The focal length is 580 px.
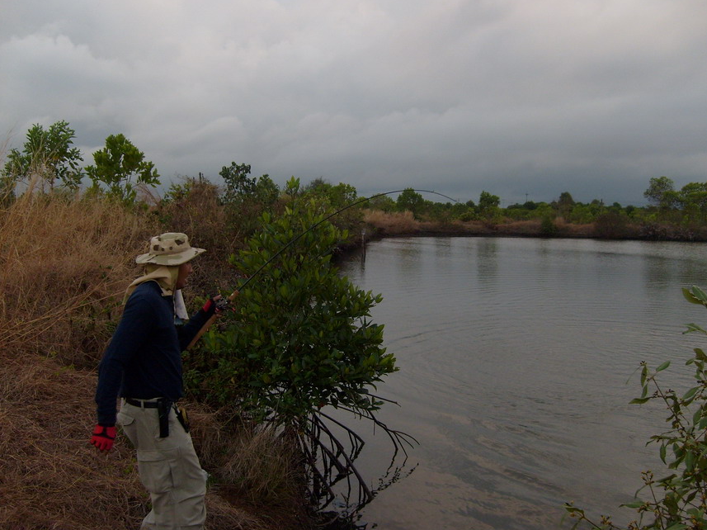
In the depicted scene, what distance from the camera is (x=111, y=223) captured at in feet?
33.6

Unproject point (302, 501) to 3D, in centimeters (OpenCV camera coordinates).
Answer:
(-51, 238, 581)

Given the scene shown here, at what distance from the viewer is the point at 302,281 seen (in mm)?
5585

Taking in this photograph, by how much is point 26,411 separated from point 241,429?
1.99m

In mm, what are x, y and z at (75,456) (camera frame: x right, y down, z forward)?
(-2162, 1492, 4488)

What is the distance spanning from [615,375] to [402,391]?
14.8ft

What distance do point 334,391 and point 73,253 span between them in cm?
512

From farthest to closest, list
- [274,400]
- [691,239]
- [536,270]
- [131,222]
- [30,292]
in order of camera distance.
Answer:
[691,239] > [536,270] > [131,222] > [30,292] > [274,400]

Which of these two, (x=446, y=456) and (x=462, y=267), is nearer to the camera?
(x=446, y=456)

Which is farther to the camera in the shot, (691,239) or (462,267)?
(691,239)

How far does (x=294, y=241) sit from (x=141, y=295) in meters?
2.23

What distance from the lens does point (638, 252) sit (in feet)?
138

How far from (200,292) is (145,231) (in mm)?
2396

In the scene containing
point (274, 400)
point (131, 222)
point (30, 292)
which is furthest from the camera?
point (131, 222)

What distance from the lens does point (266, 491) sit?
532 cm

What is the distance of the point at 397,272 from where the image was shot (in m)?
28.2

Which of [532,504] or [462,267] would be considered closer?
[532,504]

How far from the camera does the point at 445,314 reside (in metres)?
17.4

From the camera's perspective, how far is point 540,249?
43796mm

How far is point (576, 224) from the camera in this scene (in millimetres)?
64255

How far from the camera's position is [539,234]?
6362 centimetres

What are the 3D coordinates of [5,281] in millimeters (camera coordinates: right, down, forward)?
(-3714, 171, 6144)

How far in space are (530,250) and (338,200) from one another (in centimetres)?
1539
